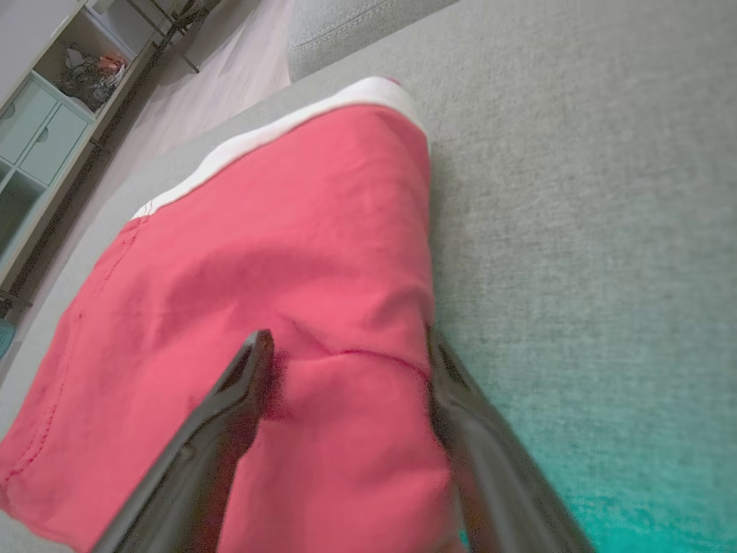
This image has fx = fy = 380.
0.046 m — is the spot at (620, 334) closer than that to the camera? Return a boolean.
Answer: False
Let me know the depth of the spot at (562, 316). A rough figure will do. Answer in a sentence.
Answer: The spot at (562, 316) appears at a camera distance of 0.12 m.
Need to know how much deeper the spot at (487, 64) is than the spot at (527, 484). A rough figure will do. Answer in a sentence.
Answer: The depth gap between the spot at (527, 484) and the farther spot at (487, 64) is 0.13 m.
